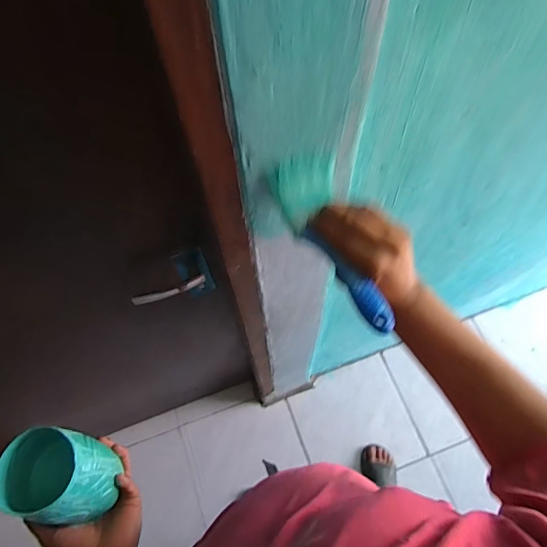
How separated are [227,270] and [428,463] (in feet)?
3.756

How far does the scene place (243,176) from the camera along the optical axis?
16.65 inches

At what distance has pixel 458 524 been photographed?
0.878ft

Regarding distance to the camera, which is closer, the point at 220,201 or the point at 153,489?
the point at 220,201

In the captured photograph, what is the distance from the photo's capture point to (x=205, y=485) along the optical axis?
1.313m

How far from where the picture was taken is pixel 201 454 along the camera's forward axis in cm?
136.4

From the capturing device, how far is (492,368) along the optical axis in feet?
1.332

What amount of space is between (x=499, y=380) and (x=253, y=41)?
14.46 inches

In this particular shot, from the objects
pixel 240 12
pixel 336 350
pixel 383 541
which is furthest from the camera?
pixel 336 350

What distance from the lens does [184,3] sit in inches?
10.53

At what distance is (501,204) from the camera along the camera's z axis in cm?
75.6

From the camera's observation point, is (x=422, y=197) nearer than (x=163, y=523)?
Yes

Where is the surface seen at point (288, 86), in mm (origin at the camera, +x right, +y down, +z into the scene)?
(12, -151, 345)

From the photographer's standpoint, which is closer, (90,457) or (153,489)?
(90,457)

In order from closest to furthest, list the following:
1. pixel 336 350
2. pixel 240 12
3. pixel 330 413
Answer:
pixel 240 12, pixel 336 350, pixel 330 413

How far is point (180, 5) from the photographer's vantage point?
267mm

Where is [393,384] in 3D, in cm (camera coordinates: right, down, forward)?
(42.7, 39.4, 147.0)

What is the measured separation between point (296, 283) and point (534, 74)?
0.412 m

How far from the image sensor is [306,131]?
39.5cm

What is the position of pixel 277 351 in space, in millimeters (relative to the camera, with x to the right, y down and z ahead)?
(10, 188, 1010)

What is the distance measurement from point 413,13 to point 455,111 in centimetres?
16.5

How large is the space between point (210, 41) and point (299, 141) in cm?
13.3

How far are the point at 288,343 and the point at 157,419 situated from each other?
0.692 metres
